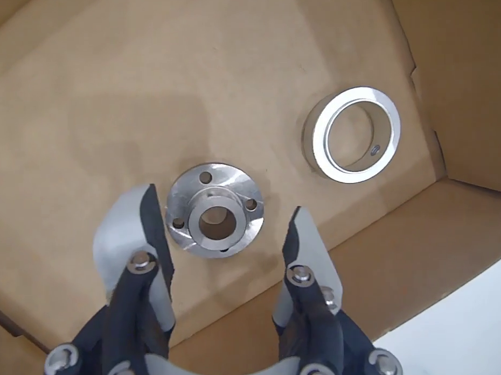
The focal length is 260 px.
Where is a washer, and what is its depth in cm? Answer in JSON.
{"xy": [373, 101], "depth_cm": 12.8}
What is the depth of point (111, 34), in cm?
11.9
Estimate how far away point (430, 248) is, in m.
0.131
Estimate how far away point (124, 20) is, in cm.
11.8
